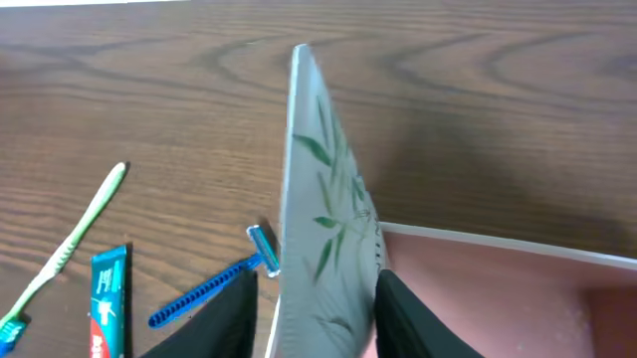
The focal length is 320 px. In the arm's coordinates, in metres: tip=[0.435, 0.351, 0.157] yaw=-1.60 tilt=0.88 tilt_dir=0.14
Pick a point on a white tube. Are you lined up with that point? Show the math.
White tube: pixel (318, 179)
Going straight down, the gripper lands at: (314, 295)
Error right in the image: about 0.007 m
Error up in the image: about 0.025 m
Image right, in the arm's axes = (cos(yaw), sin(yaw)) = (cos(-1.60), sin(-1.60)) = (-0.029, -1.000)
Image up, in the arm's axes = (-sin(yaw), cos(yaw)) = (1.000, -0.029)
Move = error right * image right + error up * image up = 0.007 * (-0.029, -1.000) + 0.025 * (1.000, -0.029) = (0.025, -0.008) m
Target = tip + move = (0.435, 0.351) + (0.025, -0.008) = (0.460, 0.343) m
Length of the move = sqrt(0.025^2 + (-0.008)^2) = 0.026 m
Lined up (within 0.02 m)? 0.026 >= 0.02, so no
